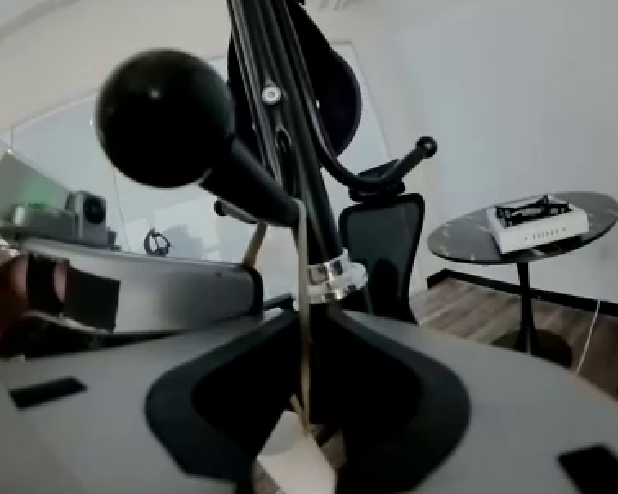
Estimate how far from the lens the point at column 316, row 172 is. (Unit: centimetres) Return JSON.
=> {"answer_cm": 14.9}
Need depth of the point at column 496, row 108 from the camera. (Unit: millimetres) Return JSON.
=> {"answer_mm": 1088}
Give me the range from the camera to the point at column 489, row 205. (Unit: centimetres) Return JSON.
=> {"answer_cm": 141.8}
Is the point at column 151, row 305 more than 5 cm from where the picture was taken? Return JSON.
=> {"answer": true}
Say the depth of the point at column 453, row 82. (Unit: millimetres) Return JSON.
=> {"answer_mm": 1264}
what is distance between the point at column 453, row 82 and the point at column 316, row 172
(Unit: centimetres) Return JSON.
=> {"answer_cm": 179.4}
